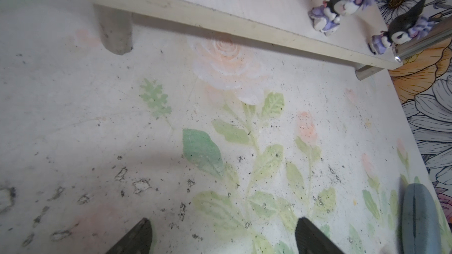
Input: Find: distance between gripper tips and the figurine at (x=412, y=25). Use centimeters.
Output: roughly 32.1 cm
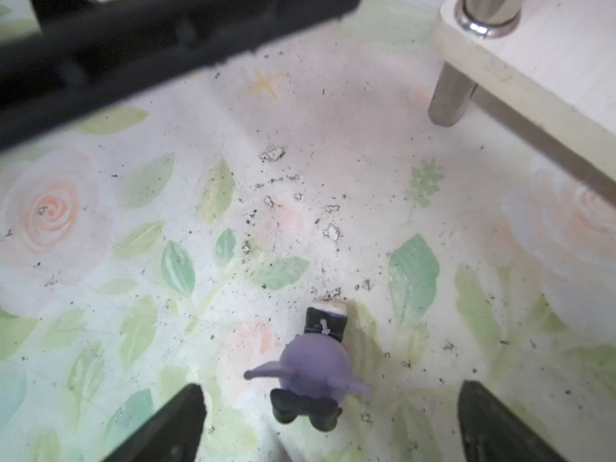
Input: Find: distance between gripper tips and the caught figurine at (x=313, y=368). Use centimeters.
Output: roughly 3.2 cm
